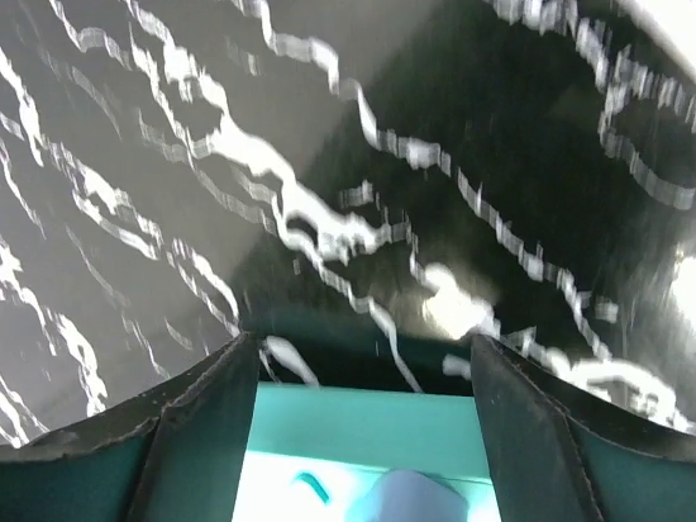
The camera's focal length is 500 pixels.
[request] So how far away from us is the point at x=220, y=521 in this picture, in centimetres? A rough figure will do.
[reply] 11 centimetres or so.
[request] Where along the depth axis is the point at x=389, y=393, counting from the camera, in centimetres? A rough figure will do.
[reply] The point at x=389, y=393 sits about 16 centimetres away.
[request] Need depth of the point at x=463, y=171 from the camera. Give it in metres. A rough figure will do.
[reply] That's 0.13 metres.
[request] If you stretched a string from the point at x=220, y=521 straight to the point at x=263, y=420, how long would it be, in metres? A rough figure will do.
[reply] roughly 0.06 metres
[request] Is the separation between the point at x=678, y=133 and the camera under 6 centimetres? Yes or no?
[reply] No.
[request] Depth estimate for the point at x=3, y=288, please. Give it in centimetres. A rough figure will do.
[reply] Approximately 26 centimetres.
